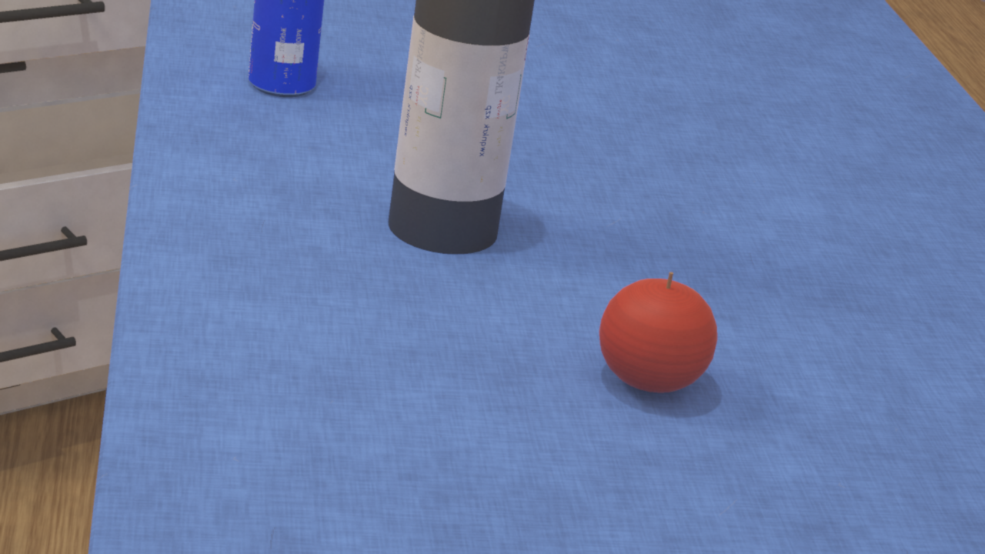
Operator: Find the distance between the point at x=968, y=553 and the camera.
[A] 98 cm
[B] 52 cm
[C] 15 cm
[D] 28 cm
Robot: [A]
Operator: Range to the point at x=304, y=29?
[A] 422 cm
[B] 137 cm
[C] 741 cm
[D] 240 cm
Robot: [B]
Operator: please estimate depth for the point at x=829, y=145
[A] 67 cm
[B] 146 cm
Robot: [B]
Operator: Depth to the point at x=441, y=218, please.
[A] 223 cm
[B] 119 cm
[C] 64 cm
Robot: [B]
